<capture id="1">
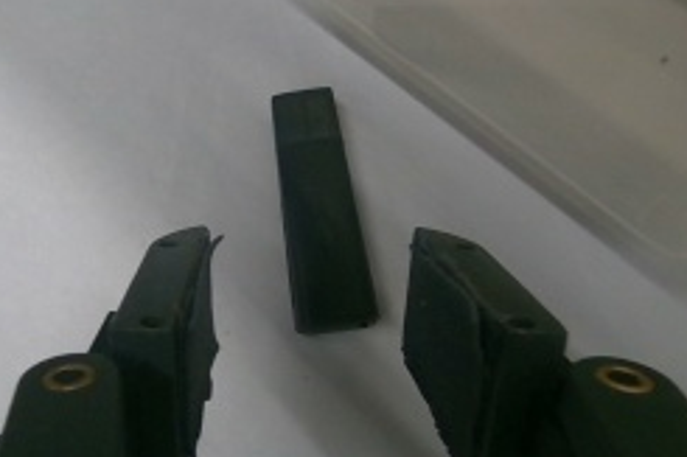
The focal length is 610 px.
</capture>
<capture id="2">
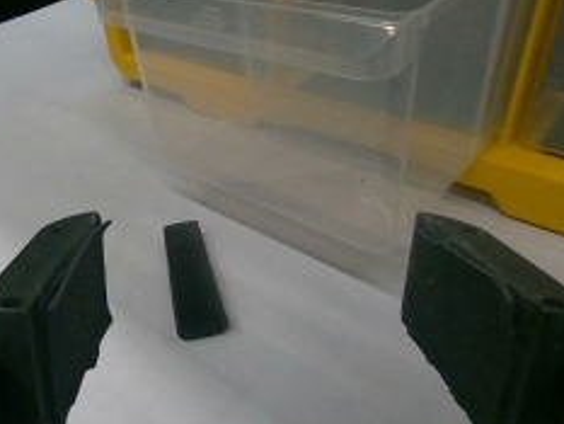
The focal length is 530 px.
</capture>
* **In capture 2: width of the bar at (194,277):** 0.016 m
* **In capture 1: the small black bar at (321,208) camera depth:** 0.140 m
